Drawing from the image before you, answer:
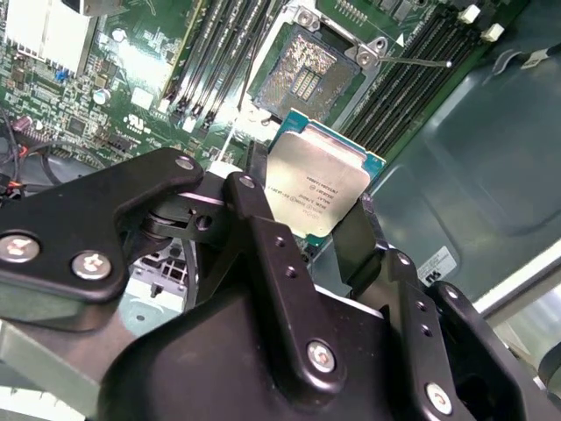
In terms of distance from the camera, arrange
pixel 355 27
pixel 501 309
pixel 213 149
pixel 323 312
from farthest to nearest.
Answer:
pixel 213 149 > pixel 355 27 > pixel 501 309 > pixel 323 312

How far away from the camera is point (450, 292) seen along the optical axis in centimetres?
11.2

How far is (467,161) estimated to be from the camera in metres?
0.204

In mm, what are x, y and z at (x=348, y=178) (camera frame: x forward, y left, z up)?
(144, -29, 12)

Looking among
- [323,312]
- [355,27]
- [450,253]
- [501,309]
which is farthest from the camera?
[355,27]

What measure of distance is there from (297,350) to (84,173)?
290 mm

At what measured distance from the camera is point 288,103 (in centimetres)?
24.5

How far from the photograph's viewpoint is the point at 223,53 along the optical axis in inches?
8.94

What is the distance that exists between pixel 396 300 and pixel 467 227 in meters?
0.109

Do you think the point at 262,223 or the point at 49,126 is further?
the point at 49,126

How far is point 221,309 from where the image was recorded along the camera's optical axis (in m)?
0.069

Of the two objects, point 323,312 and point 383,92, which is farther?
point 383,92

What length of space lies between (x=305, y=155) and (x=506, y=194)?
0.107 meters

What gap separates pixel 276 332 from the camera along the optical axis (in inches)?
2.54

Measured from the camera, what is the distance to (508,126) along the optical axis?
18.8 cm

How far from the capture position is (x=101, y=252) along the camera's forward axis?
0.211 ft

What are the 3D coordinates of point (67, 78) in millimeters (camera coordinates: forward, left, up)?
(238, 147, 90)

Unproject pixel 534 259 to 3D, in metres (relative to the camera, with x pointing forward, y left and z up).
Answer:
(0.132, -0.098, -0.019)

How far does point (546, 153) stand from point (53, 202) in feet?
0.639

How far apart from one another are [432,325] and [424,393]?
2.5 cm

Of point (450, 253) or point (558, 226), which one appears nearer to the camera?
point (558, 226)

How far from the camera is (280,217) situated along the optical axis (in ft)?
0.501
